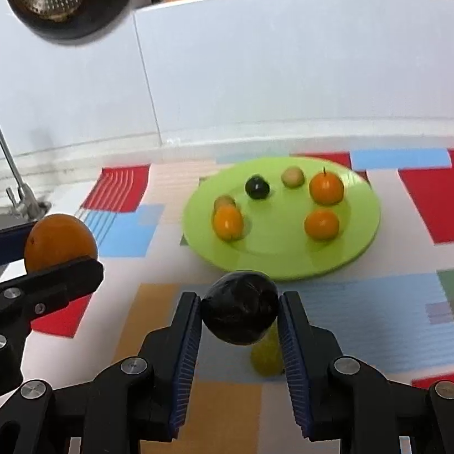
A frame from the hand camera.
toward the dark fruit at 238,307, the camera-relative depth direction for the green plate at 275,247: closer
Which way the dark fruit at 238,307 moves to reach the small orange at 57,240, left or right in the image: left.
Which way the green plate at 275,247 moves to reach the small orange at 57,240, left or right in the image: left.
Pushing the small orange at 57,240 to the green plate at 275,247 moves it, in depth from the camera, farther
